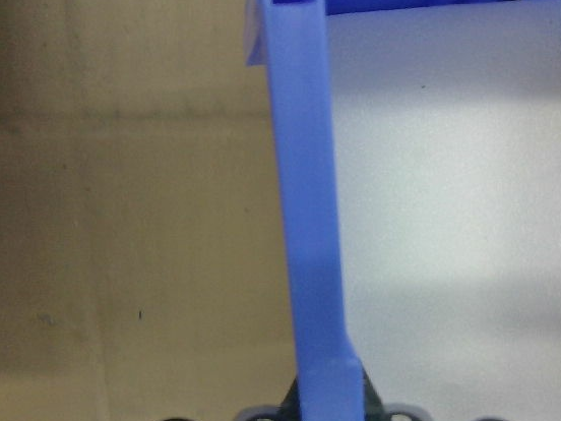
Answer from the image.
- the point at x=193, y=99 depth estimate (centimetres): 29
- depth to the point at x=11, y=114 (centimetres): 29
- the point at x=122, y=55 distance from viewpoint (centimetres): 28
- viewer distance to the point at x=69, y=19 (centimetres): 28
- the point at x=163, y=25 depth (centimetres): 28
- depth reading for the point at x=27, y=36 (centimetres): 28
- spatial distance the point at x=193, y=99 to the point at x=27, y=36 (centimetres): 10
